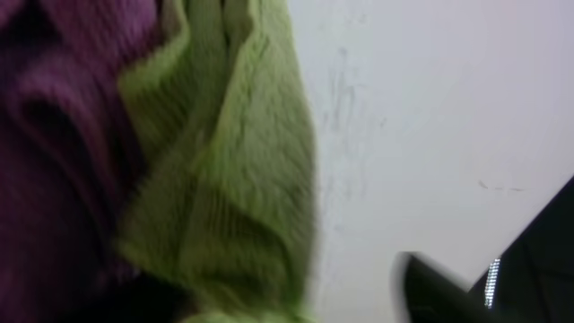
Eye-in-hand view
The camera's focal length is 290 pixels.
> What is the depth value of pixel <491, 177>?
~11.0 in
> So which is further, pixel <521, 165> or pixel <499, 231>?
Pixel <499, 231>
> Who is nearer to the camera, pixel <415, 280> or pixel <492, 234>?
Pixel <415, 280>
> I need the actual distance from pixel <463, 273> to pixel <415, 280>, not the on-screen one.
~14.7 in
> Let me know whether pixel <360, 258> is farther from the camera than 20 in. (Y/N)
N
